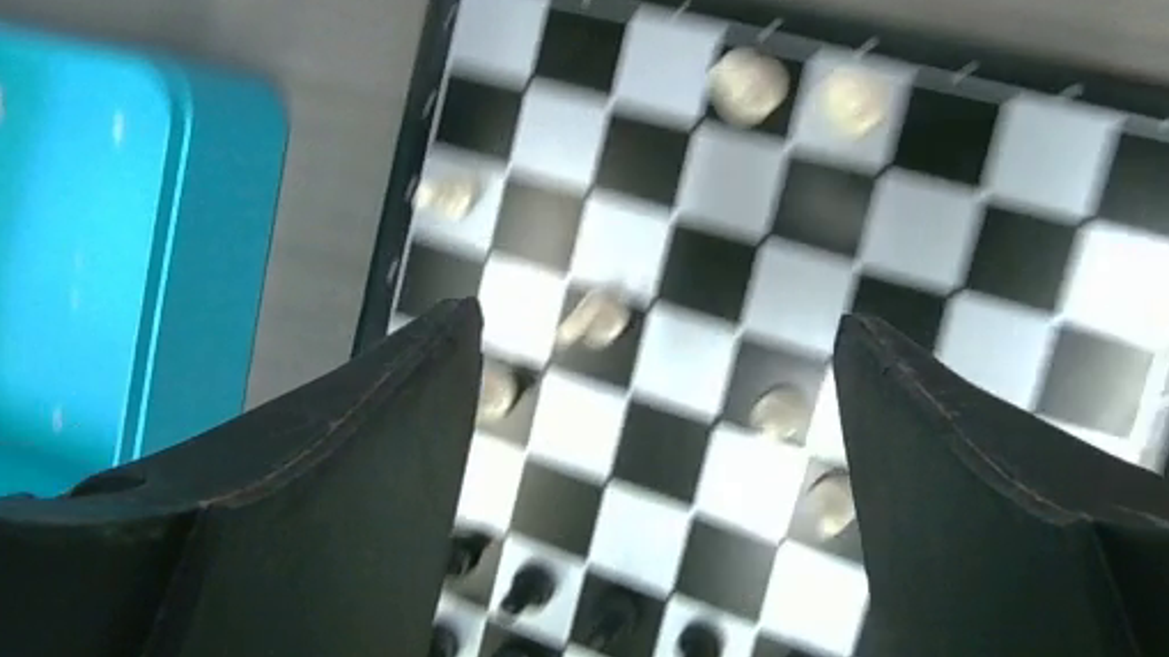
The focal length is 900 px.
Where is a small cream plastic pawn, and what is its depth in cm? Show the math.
Pixel: (747, 81)
Edge pixels: (720, 111), (772, 60)
Size in pixels = √((772 - 720)² + (111 - 60)²) = 73 px
Actual size ≈ 2.4 cm
Distance from the camera = focal length × actual size / size in pixels = 900 × 2.4 / 73 = 29.6 cm
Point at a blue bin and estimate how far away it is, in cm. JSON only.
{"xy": [104, 178], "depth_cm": 38.0}
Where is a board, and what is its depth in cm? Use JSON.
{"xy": [1039, 214], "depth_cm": 27.6}
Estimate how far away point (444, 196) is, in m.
0.324
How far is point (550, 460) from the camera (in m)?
0.318
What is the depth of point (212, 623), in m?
0.062
